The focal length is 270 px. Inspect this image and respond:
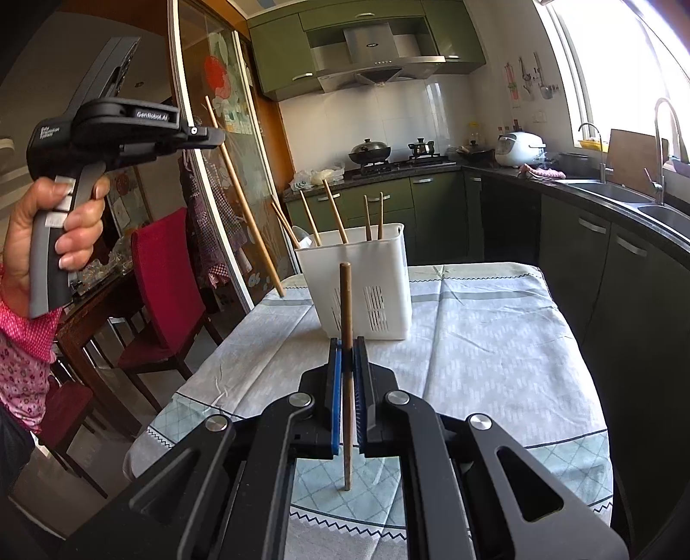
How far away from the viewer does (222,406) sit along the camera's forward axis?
32.6 centimetres

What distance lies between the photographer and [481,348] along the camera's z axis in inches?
12.56

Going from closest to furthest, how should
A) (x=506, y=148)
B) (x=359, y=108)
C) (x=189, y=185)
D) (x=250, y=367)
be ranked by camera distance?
(x=250, y=367)
(x=189, y=185)
(x=506, y=148)
(x=359, y=108)

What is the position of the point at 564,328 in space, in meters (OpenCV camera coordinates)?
(0.327, 0.065, 0.287)

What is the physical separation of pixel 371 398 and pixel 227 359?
1.383ft

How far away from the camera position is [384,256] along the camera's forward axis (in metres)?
0.31

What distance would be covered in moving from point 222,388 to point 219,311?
6.899 feet

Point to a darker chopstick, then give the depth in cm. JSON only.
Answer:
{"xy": [346, 310], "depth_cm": 12.3}

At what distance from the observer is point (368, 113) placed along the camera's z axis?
191.4 centimetres

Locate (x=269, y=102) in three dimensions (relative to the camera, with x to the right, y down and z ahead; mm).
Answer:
(-606, -1507, 1758)

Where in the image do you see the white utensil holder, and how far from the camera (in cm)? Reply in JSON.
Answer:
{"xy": [388, 259], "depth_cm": 31.4}

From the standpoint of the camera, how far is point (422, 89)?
1.77 metres

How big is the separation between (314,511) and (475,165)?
183.2 cm

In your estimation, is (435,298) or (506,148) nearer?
(435,298)

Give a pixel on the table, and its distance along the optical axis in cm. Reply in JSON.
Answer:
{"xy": [496, 345], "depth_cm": 31.4}

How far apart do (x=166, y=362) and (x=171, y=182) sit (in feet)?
7.10

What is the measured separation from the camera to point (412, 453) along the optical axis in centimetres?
5.6

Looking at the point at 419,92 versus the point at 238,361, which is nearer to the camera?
the point at 238,361

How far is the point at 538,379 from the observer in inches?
9.54

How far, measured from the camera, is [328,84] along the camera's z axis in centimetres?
160.8
